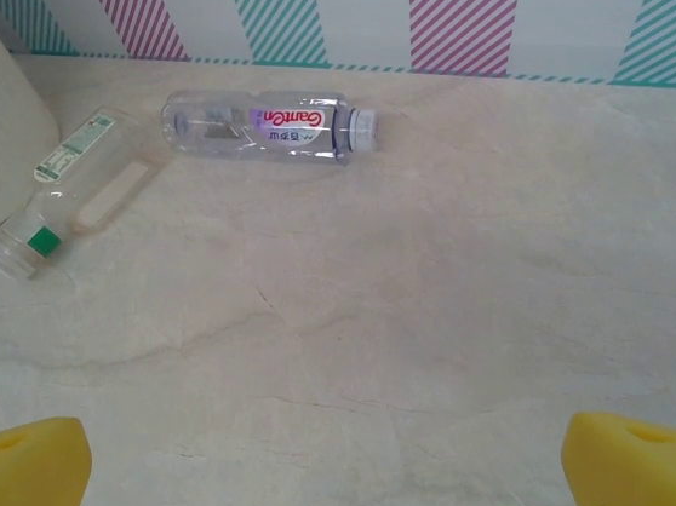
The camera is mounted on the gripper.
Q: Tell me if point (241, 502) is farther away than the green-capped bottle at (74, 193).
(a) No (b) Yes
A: (a)
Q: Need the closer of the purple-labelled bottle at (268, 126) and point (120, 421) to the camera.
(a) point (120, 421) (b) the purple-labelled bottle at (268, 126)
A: (a)
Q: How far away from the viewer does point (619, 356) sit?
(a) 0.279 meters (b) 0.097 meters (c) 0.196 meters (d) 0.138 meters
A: (a)
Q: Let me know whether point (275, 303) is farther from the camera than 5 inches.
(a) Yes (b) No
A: (a)
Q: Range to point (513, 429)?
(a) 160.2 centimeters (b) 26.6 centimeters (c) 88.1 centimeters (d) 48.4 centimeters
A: (b)
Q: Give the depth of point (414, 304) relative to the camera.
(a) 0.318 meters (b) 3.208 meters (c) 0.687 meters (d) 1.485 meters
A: (a)
